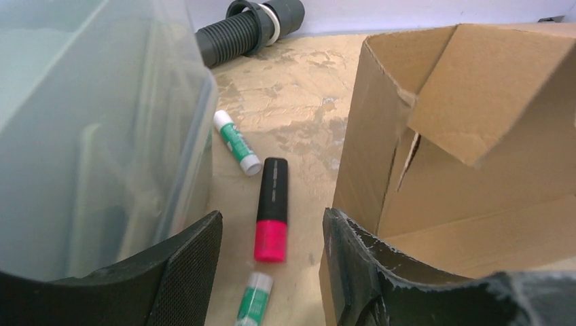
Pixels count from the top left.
Query: Depth of the glue stick @ (257, 293) from the viewer (m)?
Result: Approximately 0.222 m
Query: Does reaching the pink-and-black marker @ (272, 204) mean moving the hand left or right?
Result: Left
Query: How big is the sideways gap from the hand to the paper box @ (456, 183), and which way (m)?
Result: Right by 0.148 m
Query: For this image, determine the depth of the pink-and-black marker @ (272, 204). Give it in m.
Result: Approximately 0.269 m
Query: What's the distance between the gripper's fingertips and the black ribbed hose @ (238, 35) (m)?
Result: Approximately 0.299 m
Query: Left or right: which way must the jaws travel to line up with the glue stick @ (257, 293)?
Result: Left
